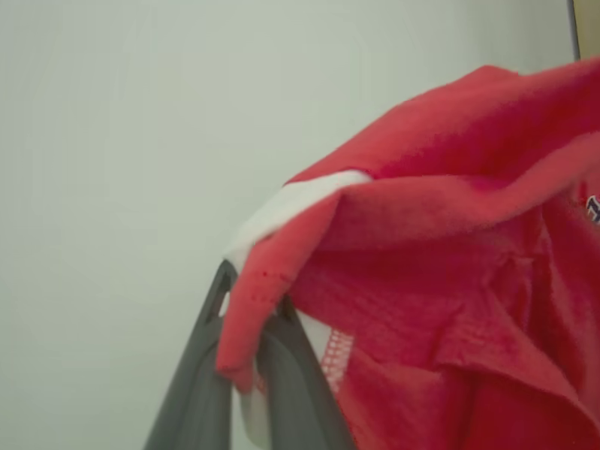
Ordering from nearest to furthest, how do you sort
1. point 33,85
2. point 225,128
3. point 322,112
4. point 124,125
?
point 33,85, point 124,125, point 225,128, point 322,112

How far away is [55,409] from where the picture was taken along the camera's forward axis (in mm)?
421

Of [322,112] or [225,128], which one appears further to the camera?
[322,112]

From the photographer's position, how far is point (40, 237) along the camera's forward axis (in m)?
0.399

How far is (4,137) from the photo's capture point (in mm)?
357

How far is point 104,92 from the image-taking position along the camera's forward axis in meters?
0.425

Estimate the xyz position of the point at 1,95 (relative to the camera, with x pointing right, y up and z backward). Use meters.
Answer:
(-0.320, 0.140, -0.348)

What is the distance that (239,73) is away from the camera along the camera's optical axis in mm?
558

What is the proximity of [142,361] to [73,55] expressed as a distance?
0.407m

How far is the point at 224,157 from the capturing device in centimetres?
55.7

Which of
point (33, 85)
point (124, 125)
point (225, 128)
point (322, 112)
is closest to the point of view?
point (33, 85)

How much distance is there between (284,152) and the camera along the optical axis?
631 mm

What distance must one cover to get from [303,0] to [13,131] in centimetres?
50.2

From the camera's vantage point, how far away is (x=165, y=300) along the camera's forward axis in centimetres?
51.0

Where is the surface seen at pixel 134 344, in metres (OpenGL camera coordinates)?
(-0.227, -0.166, -0.484)

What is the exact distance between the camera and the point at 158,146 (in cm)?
48.7

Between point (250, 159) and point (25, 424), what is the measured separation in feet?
1.538

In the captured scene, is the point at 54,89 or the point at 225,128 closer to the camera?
the point at 54,89

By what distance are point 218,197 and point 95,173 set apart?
18.2 centimetres

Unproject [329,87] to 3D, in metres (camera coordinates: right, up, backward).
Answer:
(0.053, 0.251, -0.676)

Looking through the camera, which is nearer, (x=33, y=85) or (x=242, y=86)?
(x=33, y=85)

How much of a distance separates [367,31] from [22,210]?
0.667m

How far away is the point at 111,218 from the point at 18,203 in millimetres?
107
